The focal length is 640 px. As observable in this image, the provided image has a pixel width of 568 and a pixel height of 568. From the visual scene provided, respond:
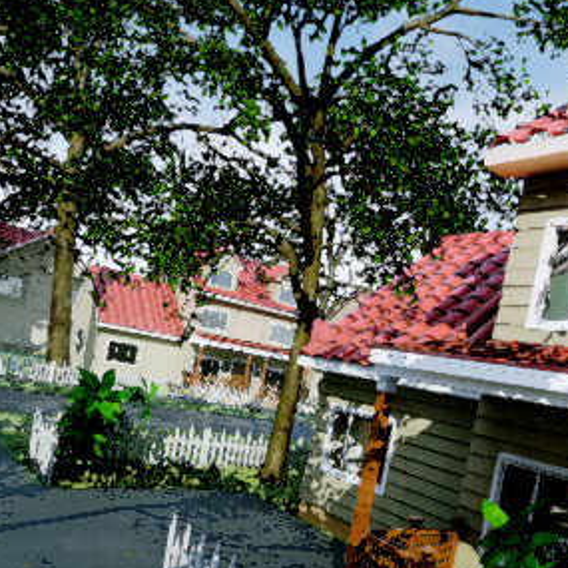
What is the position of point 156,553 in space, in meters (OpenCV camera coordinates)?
(-1.91, 4.02, 9.10)

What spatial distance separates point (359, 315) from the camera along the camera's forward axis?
13262 millimetres

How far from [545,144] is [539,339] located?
7.59 ft

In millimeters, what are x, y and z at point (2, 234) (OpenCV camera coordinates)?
(-21223, -3114, 52857)

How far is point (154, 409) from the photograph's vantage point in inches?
1168

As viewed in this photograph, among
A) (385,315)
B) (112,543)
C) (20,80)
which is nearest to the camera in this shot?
(112,543)

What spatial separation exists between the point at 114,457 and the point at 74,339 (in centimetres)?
2913

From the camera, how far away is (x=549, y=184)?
826 centimetres

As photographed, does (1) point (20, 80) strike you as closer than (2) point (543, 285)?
No

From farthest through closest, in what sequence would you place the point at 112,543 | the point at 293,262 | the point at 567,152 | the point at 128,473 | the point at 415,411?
the point at 293,262 > the point at 128,473 > the point at 415,411 > the point at 112,543 > the point at 567,152

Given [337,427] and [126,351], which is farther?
[126,351]

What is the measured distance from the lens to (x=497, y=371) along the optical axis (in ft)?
18.6

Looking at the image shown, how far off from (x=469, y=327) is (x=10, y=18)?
10.6 metres

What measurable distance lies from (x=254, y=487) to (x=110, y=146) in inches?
995

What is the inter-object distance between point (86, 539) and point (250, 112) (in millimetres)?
7977

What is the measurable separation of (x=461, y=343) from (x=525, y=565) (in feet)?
9.99

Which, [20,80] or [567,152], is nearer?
[567,152]

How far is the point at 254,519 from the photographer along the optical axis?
11.7m

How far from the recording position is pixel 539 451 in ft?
23.9

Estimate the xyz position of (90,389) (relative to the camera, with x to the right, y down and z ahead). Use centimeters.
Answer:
(-372, 214, 1262)

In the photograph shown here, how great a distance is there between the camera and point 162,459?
53.8 feet

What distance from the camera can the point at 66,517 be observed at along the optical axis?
34.0ft

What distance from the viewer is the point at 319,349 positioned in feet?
40.8
